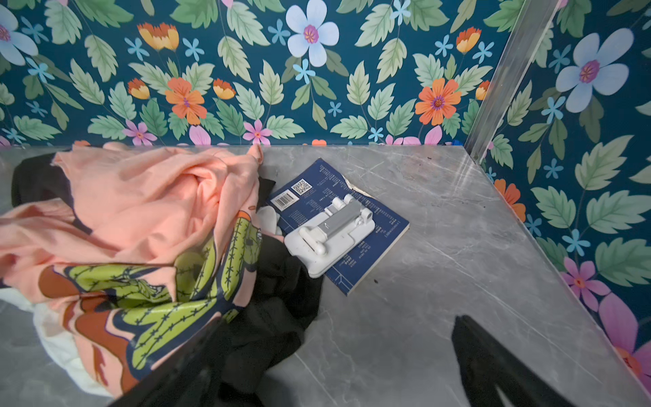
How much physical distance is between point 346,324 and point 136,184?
23.6 centimetres

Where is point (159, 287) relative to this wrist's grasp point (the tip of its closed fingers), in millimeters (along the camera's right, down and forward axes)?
(-133, 12, 74)

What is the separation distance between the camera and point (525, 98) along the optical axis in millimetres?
394

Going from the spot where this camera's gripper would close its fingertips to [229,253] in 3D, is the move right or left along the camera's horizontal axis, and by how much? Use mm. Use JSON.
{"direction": "left", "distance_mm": 94}

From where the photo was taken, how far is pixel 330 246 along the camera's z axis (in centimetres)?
27.3

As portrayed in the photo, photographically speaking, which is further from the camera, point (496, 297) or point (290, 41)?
point (290, 41)

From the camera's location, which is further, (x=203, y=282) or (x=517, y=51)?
(x=517, y=51)

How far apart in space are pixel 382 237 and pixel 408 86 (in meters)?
0.289

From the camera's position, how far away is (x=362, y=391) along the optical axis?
199 mm

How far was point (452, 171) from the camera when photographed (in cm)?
41.7

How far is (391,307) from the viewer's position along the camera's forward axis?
0.248 metres

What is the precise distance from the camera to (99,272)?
0.543 ft

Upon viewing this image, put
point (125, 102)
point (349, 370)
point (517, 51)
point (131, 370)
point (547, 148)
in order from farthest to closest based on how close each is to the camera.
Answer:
1. point (125, 102)
2. point (517, 51)
3. point (547, 148)
4. point (349, 370)
5. point (131, 370)

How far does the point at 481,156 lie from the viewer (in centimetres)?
50.2

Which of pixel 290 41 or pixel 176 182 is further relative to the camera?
pixel 290 41

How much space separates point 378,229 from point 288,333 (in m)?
0.161

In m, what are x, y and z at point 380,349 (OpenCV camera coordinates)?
(0.039, 0.139, 0.221)

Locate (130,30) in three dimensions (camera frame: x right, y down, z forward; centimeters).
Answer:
(-34.2, -25.2, 37.0)

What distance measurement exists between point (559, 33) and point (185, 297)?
55.2 centimetres

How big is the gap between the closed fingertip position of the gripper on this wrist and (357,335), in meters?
0.159

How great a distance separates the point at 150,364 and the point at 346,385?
151 mm

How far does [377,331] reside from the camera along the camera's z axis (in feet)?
0.764

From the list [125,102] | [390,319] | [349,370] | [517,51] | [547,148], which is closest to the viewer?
[349,370]

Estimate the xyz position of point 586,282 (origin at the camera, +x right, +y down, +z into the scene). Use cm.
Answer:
(32.5, 10.7, 30.2)

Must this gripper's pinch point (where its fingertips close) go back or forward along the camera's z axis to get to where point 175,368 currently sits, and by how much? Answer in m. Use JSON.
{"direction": "back", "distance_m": 0.030}

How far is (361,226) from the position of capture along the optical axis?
0.973 ft

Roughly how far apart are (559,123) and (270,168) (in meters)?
0.458
